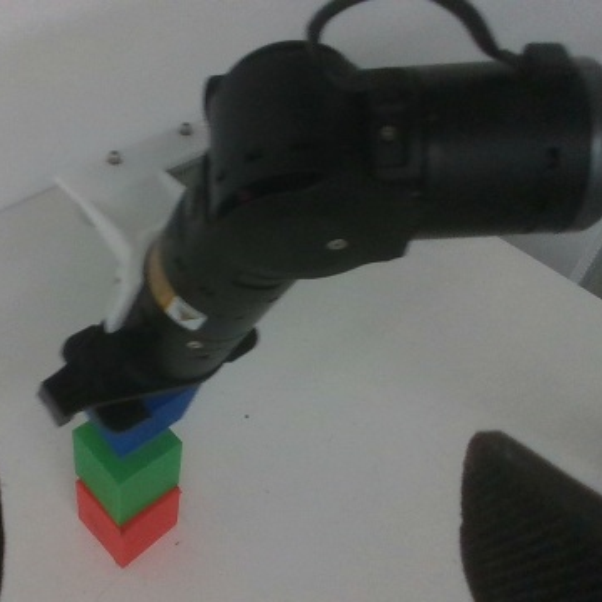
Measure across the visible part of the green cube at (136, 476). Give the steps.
True size ≈ 6.4 cm
Edges: (77, 471), (177, 480)
Size in the image = sqrt((177 - 77)^2 + (480 - 471)^2) = 100 px
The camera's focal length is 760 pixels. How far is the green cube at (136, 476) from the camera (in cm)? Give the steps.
Depth = focal length * true size / size in the image = 760 * 6.4 / 100 = 48.6 cm
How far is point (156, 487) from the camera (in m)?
0.481
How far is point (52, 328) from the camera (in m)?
0.684
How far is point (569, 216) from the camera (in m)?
0.235
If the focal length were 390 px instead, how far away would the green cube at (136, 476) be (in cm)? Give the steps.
Depth = focal length * true size / size in the image = 390 * 6.4 / 100 = 25.0 cm
